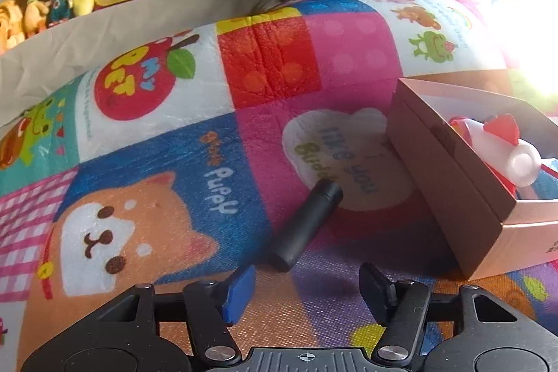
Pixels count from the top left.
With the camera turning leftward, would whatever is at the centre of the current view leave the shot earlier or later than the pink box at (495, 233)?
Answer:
later
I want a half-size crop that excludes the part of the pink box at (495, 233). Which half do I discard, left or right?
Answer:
right
